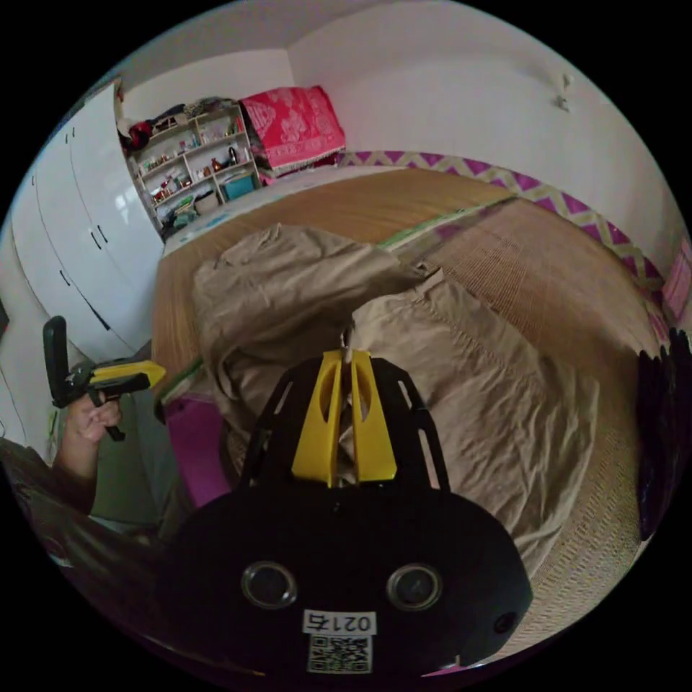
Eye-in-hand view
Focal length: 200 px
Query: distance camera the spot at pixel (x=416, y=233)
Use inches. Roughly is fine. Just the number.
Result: 17
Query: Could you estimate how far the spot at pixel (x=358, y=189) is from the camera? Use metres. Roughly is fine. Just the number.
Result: 0.79
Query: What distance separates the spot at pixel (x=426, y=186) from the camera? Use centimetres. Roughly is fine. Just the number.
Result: 79
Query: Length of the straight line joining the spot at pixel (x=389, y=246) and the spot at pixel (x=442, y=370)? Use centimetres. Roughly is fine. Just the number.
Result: 31
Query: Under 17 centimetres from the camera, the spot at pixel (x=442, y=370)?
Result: no
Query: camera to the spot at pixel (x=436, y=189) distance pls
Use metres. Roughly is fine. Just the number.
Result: 0.73
